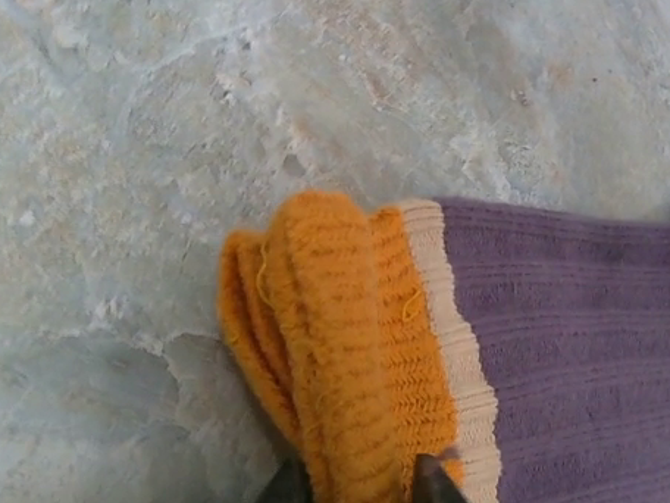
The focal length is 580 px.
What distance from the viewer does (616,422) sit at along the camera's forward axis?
132 millimetres

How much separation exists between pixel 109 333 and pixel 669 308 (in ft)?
0.477

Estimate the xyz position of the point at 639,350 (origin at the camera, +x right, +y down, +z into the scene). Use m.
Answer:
(0.079, 0.026, 0.146)

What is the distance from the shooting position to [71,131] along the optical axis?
0.099 metres

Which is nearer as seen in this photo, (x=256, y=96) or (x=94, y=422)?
(x=94, y=422)

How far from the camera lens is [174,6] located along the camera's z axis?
117 millimetres

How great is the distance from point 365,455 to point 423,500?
0.034 feet

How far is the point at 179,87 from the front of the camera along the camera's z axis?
0.367ft

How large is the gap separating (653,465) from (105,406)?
0.124 metres

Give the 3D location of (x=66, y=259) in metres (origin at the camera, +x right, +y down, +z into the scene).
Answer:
(-0.043, 0.001, 0.092)

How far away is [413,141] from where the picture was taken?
0.140m

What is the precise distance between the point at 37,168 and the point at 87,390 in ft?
0.120

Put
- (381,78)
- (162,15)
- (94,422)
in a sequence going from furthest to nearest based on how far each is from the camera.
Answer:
(381,78), (162,15), (94,422)

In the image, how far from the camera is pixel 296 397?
0.274 feet

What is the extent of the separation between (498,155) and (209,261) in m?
0.088

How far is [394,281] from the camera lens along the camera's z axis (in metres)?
0.110

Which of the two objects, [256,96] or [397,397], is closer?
[397,397]

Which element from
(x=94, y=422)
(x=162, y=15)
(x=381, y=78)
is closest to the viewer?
(x=94, y=422)

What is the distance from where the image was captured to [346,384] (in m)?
0.082

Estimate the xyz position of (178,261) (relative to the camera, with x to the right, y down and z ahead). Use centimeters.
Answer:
(-2.7, 0.2, 10.1)

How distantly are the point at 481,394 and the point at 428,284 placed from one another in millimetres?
24

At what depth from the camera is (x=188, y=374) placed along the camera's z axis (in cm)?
9.6

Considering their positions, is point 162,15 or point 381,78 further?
point 381,78
